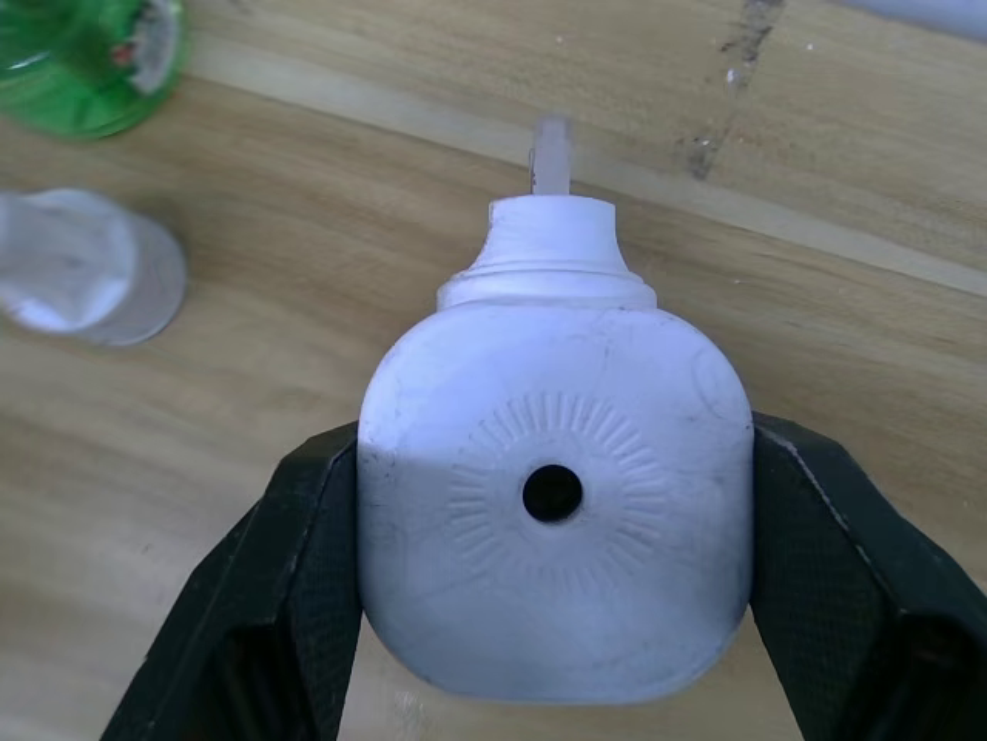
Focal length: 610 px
Input: Estimate the mosquito repellent heater at x=557, y=510's real width, not how big it looks in the image. I need it in centimeters.
Output: 5.5 cm.
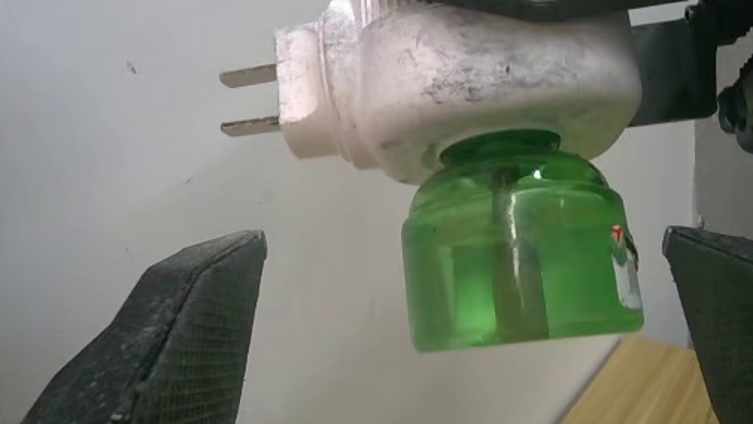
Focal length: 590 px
Input: Estimate the bottle at x=524, y=239's real width, not how big it looks in the image. I need it in centimeters.
Output: 4.0 cm.
